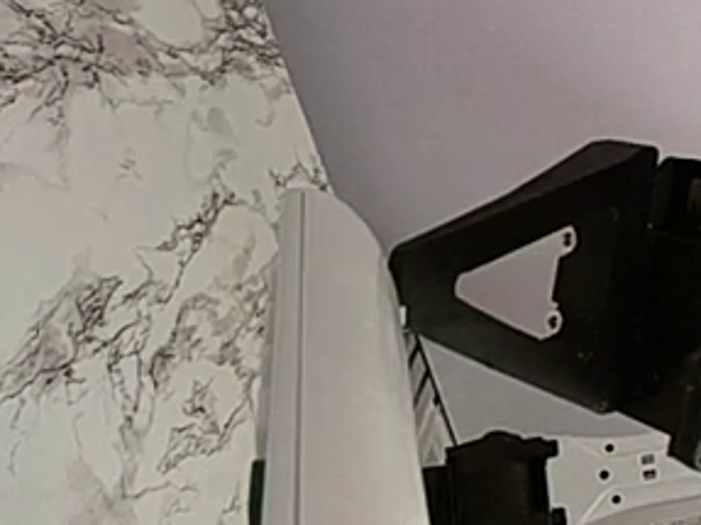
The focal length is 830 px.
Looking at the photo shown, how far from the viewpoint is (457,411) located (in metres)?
0.801

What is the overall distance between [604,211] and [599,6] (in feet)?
1.586

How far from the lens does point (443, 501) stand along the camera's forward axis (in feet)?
1.798

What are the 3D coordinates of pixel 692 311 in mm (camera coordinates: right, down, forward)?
(82, 12, 187)

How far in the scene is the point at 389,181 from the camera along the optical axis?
28.04 inches

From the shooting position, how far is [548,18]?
2.045 ft

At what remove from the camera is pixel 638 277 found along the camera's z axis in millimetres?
194

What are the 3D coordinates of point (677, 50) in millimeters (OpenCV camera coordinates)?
(259, -165, 602)

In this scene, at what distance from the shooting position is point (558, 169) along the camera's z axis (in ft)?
0.611

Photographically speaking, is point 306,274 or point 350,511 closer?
point 350,511

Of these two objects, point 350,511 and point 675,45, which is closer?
point 350,511

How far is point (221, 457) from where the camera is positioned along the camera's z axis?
46.3 centimetres

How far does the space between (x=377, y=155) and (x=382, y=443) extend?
61.8 centimetres

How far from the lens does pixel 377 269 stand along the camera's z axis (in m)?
0.134

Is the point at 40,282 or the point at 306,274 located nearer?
the point at 306,274

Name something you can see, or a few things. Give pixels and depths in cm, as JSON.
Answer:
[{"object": "remote", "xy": [338, 514], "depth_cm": 8.6}]

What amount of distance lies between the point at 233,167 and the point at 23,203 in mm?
203

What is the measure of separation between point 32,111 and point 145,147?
0.296 feet
